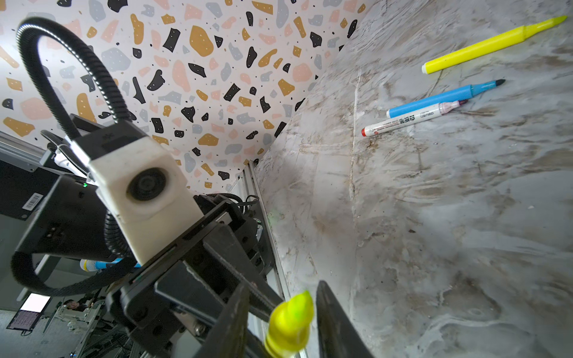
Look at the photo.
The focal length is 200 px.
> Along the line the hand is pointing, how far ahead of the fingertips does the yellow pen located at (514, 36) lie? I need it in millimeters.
199 millimeters
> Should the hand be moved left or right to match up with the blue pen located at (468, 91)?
Right
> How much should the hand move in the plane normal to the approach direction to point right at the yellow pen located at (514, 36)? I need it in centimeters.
Right 25.9 centimeters / up 11.8 centimeters
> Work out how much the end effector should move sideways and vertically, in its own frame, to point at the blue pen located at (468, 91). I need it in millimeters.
Right 217 millimeters / up 66 millimeters
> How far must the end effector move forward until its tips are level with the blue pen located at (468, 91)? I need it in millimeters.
183 millimeters
